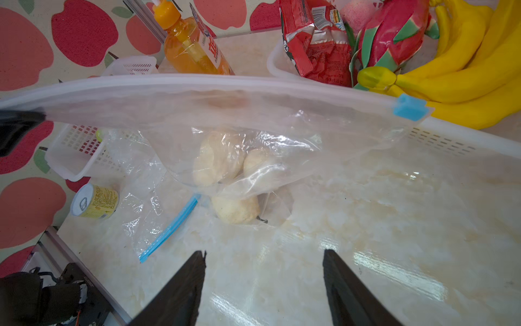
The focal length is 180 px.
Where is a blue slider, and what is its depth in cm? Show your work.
Pixel: (410, 109)
Opposite edges: (396, 103), (430, 114)
Apparent span = √((430 − 396)² + (114 − 103)²) = 36 px
Physical span ≈ 2.0 cm
Distance from the camera = focal length × physical span / apparent span = 180 × 2.0 / 36 = 10.0 cm
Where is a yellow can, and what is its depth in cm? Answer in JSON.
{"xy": [94, 200], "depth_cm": 43.8}
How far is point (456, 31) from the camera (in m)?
0.25
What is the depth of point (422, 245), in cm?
23.3
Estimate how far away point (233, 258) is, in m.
0.32
